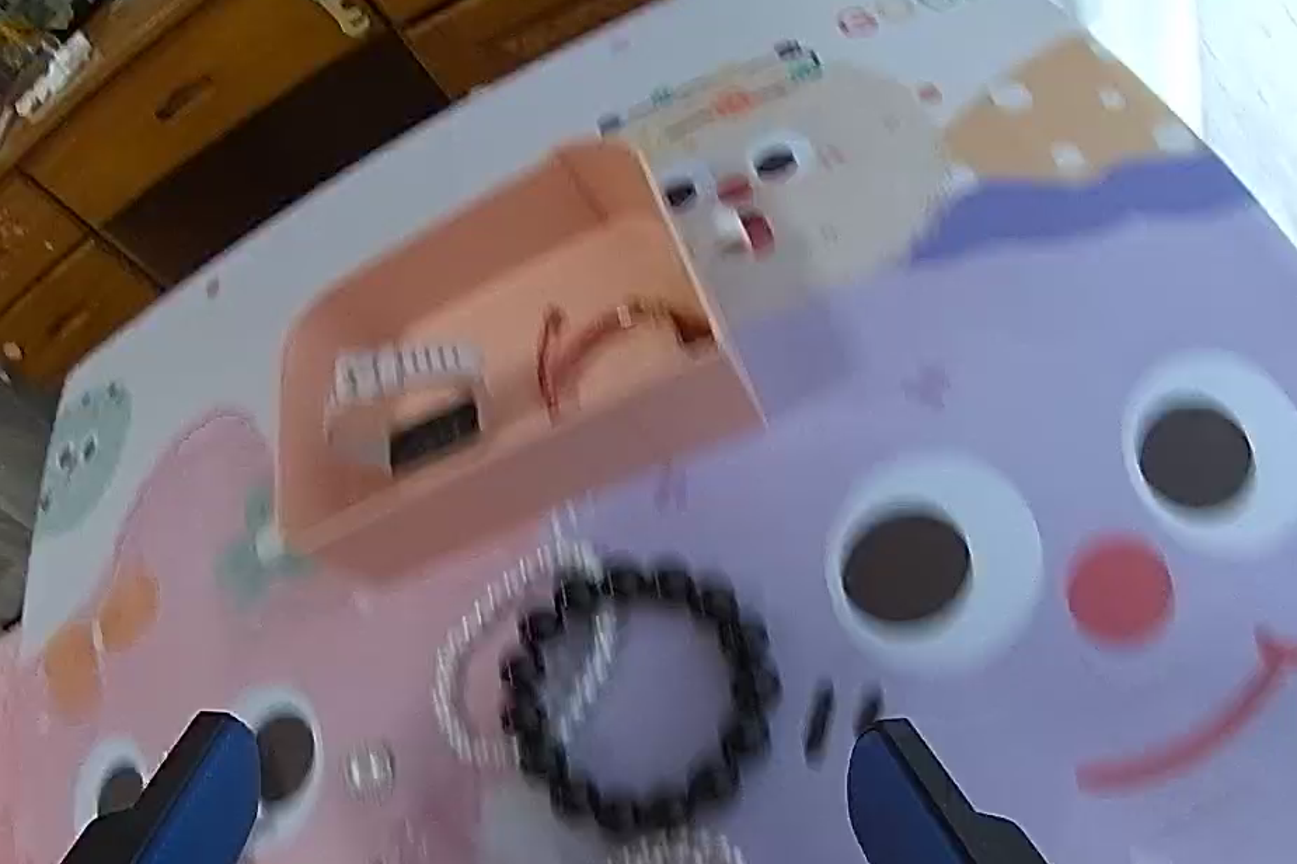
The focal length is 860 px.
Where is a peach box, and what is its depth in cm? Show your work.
Location: (582, 230)
Edge pixels: (278, 445), (694, 272)
Size in pixels = √((694 − 278)² + (445 − 272)²) = 451 px
Real size ≈ 18.2 cm
Distance from the camera = focal length × real size / size in pixels = 860 × 18.2 / 451 = 34.7 cm
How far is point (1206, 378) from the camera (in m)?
0.22
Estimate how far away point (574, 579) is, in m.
0.28
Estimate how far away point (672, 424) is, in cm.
27.9
